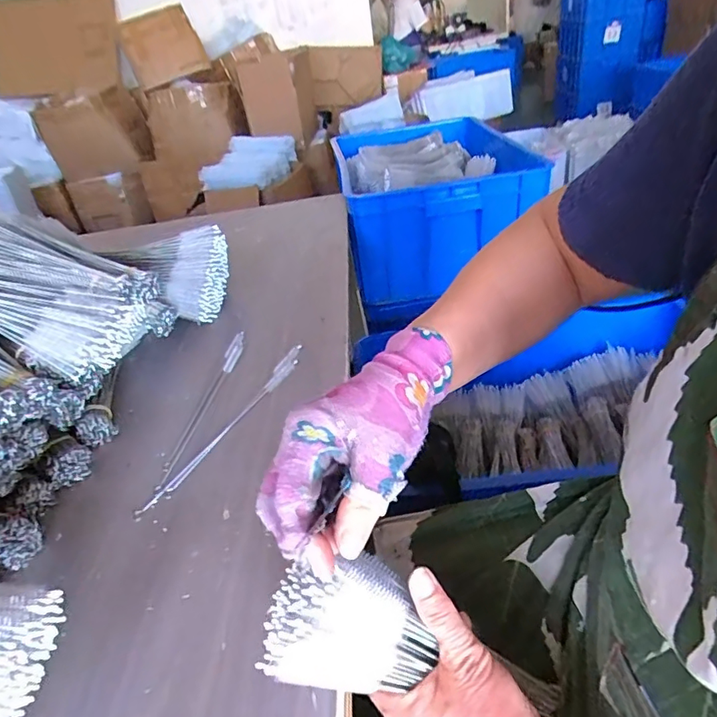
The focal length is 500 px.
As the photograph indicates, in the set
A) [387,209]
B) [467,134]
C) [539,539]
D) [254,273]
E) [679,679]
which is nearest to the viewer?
[679,679]

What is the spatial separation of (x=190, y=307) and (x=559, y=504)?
511 millimetres

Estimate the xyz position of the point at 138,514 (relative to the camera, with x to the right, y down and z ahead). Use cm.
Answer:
(-18.9, 13.4, 43.0)

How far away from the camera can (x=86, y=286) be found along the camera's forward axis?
52.4cm

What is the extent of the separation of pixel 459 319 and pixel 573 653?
0.247 metres

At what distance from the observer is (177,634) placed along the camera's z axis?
33.7 centimetres

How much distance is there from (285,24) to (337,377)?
8.399ft

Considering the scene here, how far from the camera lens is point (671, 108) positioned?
30.2 cm

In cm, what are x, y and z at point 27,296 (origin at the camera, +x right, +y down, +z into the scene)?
(-32.6, -6.1, 49.1)

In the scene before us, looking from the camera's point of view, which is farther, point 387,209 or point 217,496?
point 387,209

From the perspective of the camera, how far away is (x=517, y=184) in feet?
3.099

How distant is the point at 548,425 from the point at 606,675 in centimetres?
63.4

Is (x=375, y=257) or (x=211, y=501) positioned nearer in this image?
(x=211, y=501)

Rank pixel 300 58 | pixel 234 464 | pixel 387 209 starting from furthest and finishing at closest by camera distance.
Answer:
pixel 300 58, pixel 387 209, pixel 234 464

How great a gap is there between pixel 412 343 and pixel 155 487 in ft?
0.939

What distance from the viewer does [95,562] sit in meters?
0.397

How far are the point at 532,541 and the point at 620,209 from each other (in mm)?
269

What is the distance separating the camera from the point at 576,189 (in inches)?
12.98

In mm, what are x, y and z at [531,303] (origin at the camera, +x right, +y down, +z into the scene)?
(122, -39, 354)

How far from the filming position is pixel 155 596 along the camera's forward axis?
363mm

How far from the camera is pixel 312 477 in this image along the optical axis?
264 mm

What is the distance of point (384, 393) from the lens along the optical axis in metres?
0.285

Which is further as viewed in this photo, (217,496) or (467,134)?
(467,134)
